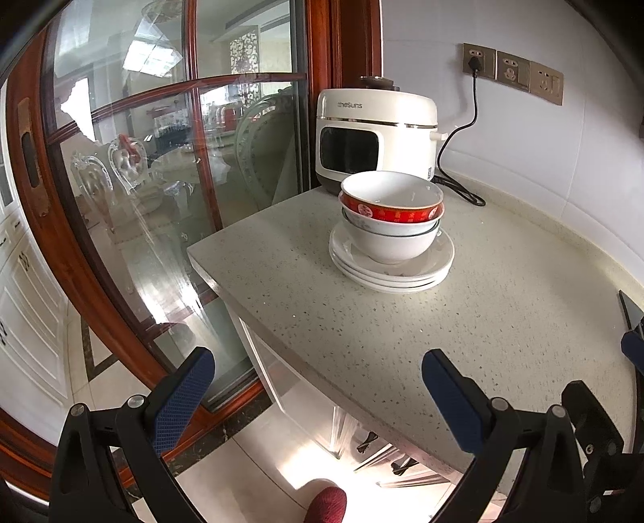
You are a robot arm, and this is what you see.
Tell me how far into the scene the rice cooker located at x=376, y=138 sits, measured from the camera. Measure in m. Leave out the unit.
0.338
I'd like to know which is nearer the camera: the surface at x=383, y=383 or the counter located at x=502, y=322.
surface at x=383, y=383
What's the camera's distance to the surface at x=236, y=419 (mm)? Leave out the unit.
818
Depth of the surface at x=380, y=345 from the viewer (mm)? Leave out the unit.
216
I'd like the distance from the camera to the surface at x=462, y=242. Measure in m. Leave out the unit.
0.346
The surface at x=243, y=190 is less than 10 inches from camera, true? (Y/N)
N
